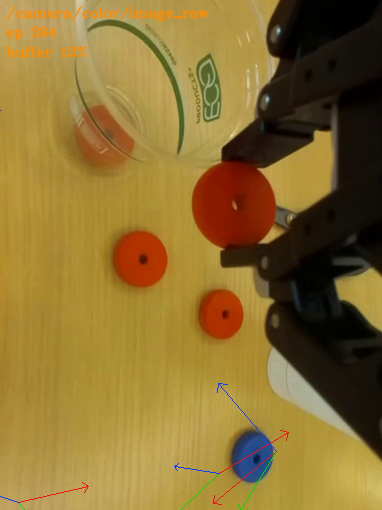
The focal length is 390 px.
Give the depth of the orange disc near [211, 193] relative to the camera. 16.0 cm
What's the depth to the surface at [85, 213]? 24.8 cm
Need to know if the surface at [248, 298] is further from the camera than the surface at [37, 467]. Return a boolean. true
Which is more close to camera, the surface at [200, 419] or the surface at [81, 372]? the surface at [81, 372]
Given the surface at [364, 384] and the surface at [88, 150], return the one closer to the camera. the surface at [364, 384]
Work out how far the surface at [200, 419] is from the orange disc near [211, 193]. 19.4 cm
